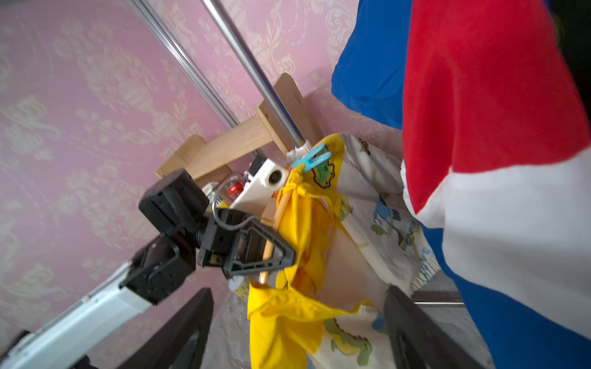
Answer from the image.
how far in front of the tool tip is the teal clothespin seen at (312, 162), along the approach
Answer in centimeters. Roughly 19.3 cm ahead of the tips.
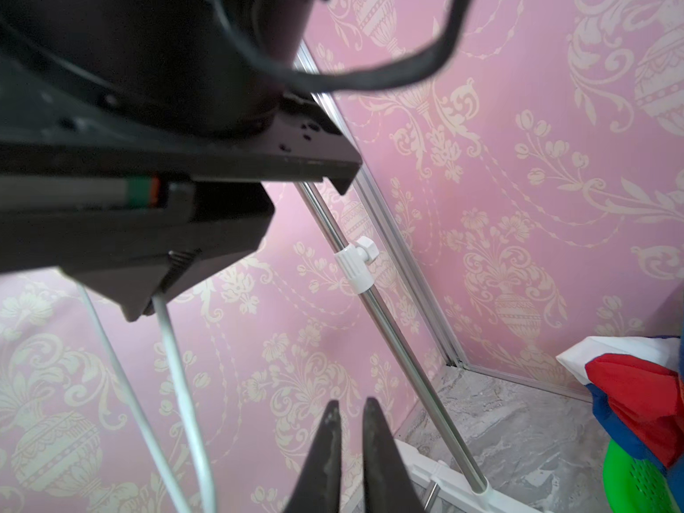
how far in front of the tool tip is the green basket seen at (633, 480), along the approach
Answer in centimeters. Roughly 10.3 cm ahead of the tips.
